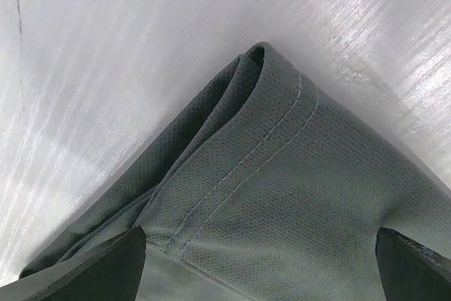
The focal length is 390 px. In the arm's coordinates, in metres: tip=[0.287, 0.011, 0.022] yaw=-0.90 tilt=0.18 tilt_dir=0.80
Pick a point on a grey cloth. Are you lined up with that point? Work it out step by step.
Grey cloth: pixel (262, 196)
Spot straight below the gripper: (259, 236)
Error right in the picture ~ 0.001 m
Error up in the picture ~ 0.022 m
Picture right, in the arm's axes = (cos(yaw), sin(yaw)) = (cos(-0.90), sin(-0.90)) = (0.622, -0.783)
Picture up, in the arm's axes = (-sin(yaw), cos(yaw)) = (0.783, 0.622)
Move = error right * picture right + error up * picture up = 0.001 * (0.622, -0.783) + 0.022 * (0.783, 0.622) = (0.018, 0.013) m
Goal = tip + move = (0.287, 0.011) + (0.018, 0.013) = (0.305, 0.024) m
Distance to move = sqrt(0.018**2 + 0.013**2) = 0.022 m
Lined up (within 0.02 m)? 0.022 >= 0.02, so no
